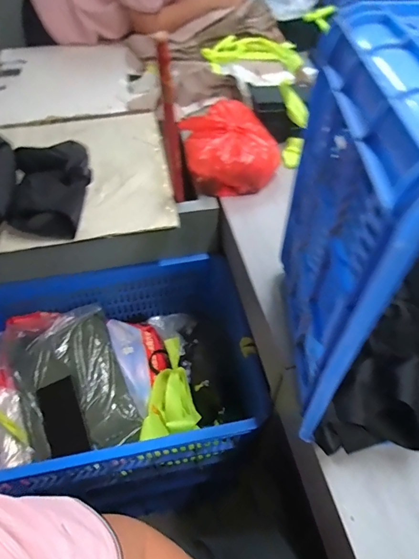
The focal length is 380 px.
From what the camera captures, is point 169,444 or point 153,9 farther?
point 153,9

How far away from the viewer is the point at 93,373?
2.651ft

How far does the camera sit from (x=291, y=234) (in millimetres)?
580

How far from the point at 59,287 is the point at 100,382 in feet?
0.79

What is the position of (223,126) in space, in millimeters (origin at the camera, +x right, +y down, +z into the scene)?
(31, -334, 828)

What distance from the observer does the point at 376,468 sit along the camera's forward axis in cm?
47.6

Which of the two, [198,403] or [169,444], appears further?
[198,403]

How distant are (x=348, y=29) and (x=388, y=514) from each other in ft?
1.75

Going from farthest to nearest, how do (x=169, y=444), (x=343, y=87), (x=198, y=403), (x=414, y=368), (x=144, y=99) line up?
(x=144, y=99) → (x=198, y=403) → (x=169, y=444) → (x=414, y=368) → (x=343, y=87)

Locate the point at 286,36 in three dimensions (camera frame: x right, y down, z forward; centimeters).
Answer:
(25.3, -80.3, 125.6)

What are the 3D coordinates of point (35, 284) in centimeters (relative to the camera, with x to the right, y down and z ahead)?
(-38.7, 1.2, 84.5)

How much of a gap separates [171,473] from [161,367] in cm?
23.2

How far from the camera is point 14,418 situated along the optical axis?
79.3 centimetres

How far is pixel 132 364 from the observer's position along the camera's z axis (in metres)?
0.90

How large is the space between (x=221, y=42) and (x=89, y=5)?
523mm

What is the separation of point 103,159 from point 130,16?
2.299ft

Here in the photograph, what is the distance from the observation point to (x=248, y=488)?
3.356 feet

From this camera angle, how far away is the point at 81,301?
92.3cm

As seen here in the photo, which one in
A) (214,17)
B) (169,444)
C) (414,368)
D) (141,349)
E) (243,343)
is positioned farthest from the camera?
(214,17)

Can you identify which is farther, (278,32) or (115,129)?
(278,32)

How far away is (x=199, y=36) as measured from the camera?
3.845 feet

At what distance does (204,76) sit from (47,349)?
2.610 feet

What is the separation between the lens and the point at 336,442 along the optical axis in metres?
0.46
